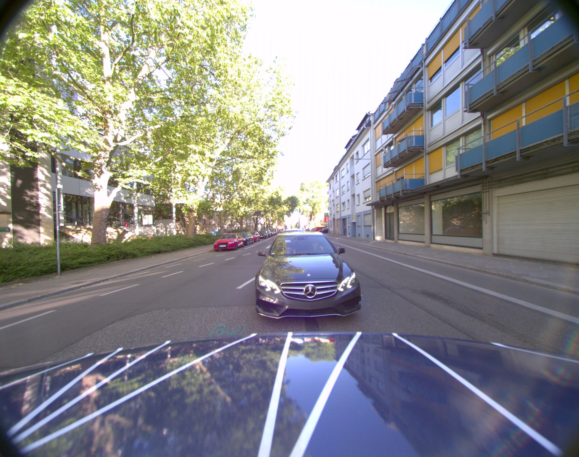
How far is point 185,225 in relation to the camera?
150 feet

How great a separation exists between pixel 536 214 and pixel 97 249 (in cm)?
1829

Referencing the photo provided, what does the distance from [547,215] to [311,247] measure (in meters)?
8.62

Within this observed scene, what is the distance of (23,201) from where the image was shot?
499 inches

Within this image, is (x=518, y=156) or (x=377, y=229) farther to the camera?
(x=377, y=229)

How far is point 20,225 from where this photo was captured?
12539mm

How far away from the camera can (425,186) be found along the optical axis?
1309 cm

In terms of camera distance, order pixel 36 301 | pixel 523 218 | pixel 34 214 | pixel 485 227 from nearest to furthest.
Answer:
1. pixel 36 301
2. pixel 523 218
3. pixel 485 227
4. pixel 34 214

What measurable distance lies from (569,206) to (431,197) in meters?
6.47

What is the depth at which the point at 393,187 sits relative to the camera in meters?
14.4

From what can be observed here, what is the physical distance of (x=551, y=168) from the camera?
679cm

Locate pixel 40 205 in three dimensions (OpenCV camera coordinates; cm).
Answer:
(-1663, -171, 1352)

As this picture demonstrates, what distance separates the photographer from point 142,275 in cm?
855

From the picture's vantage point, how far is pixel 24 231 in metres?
12.7

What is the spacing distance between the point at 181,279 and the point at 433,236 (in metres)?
13.9

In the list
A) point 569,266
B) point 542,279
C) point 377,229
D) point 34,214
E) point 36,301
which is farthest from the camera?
point 377,229

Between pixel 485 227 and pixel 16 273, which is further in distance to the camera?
pixel 485 227

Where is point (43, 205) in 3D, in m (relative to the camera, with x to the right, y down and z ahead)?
(-16.63, -1.72, 13.69)

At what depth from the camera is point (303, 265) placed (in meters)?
3.98

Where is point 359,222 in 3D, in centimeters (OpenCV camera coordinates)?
(907, -111, 2687)

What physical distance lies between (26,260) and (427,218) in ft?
62.6

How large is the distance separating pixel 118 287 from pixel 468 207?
22919mm

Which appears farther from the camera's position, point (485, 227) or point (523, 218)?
point (485, 227)
